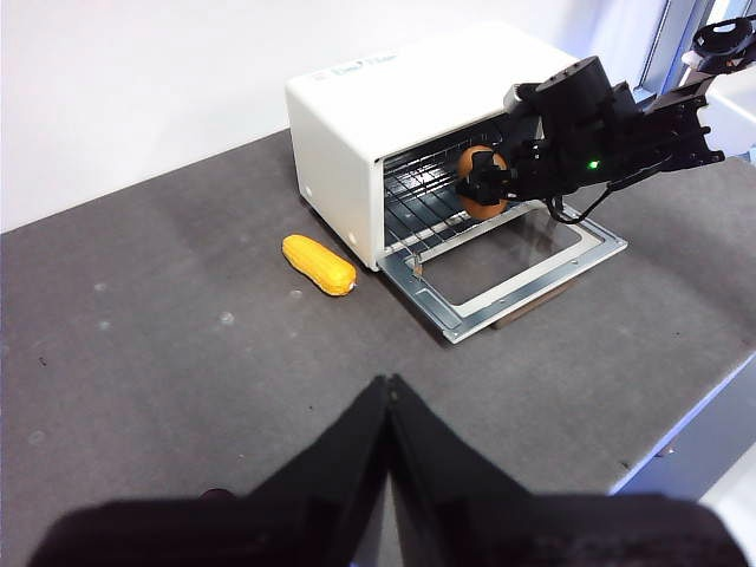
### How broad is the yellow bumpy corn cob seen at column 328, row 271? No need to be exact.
4 cm

